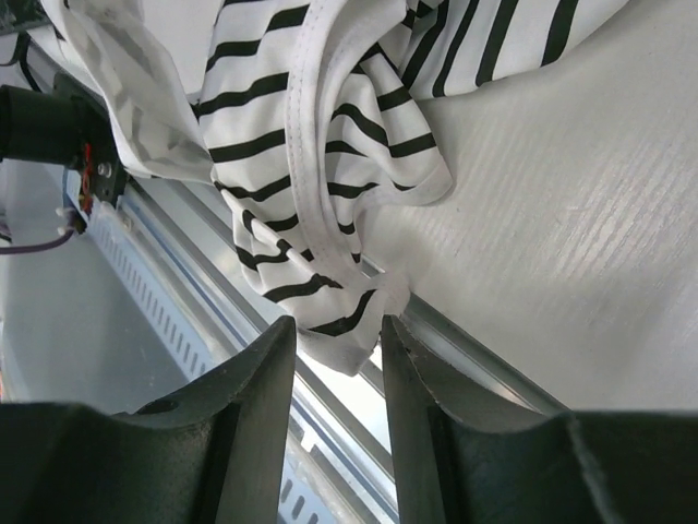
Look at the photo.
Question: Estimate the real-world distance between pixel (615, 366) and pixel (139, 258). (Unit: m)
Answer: Approx. 0.337 m.

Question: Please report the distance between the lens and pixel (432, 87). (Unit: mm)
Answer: Approx. 157 mm.

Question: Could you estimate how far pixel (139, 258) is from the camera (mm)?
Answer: Approx. 348 mm.

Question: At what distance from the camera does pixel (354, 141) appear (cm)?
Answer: Approx. 15.7 cm.

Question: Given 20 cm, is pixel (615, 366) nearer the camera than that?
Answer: Yes.

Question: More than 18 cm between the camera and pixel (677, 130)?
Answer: No.

